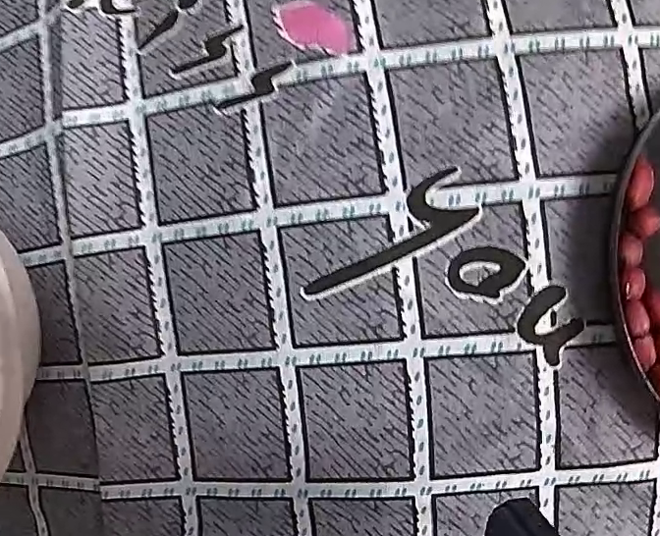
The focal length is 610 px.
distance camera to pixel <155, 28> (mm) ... 190
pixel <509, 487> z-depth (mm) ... 175
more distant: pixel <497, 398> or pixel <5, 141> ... pixel <5, 141>
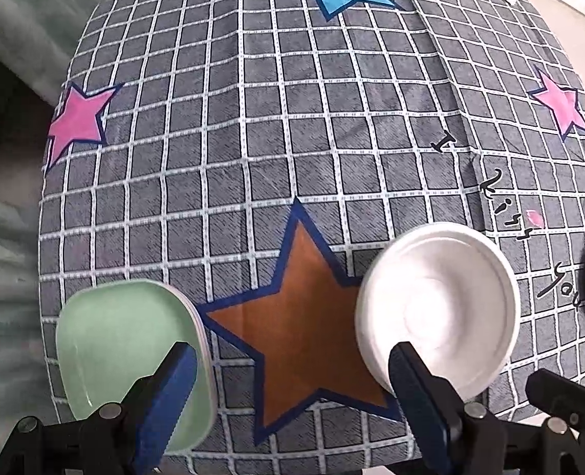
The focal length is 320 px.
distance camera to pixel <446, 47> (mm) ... 291
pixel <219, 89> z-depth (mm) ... 280
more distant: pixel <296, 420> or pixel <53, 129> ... pixel <53, 129>
